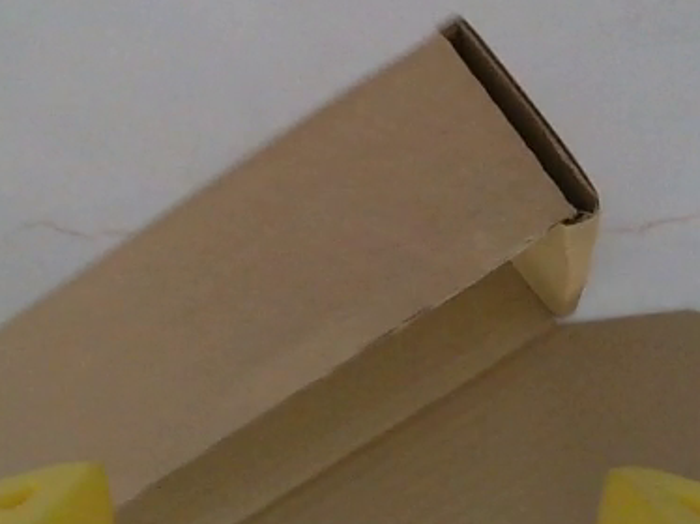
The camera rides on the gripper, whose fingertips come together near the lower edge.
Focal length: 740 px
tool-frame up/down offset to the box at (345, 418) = down: 13 centimetres
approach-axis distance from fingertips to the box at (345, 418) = 17 centimetres
